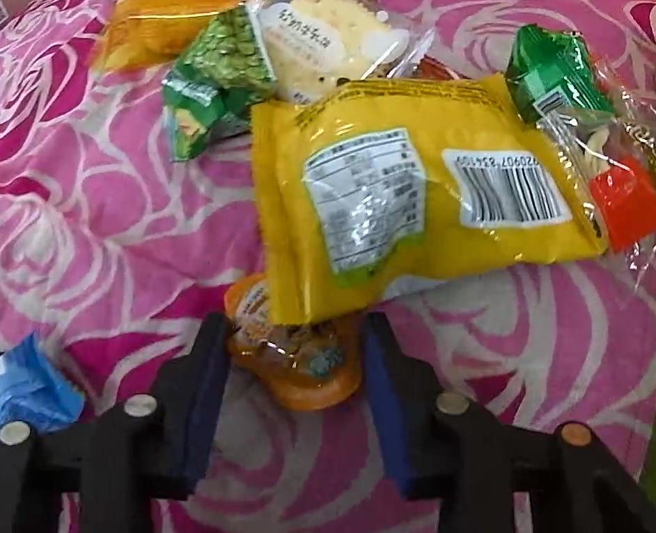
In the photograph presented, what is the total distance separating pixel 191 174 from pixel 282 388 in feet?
0.32

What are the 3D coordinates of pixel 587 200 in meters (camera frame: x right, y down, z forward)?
(0.081, -0.018, 0.114)

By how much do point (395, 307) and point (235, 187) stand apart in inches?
3.00

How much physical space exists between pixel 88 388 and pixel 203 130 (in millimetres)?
106

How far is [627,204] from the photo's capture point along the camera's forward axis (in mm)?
107

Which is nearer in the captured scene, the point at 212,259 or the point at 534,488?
the point at 534,488

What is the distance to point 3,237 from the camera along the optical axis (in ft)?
0.55

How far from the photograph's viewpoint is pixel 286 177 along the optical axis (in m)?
0.12

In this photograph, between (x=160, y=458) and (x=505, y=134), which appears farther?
(x=505, y=134)

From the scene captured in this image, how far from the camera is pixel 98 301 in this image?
0.473 feet

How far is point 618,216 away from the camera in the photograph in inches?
4.29

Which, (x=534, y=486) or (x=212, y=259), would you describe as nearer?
(x=534, y=486)

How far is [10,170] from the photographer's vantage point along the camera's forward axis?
186 millimetres

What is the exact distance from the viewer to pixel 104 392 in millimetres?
128

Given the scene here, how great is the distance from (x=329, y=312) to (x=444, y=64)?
13.7 cm

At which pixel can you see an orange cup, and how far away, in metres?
(297, 355), 0.115 metres

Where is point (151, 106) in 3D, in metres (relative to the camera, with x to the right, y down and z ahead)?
(-0.088, -0.079, 0.190)

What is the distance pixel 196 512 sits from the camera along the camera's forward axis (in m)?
0.11
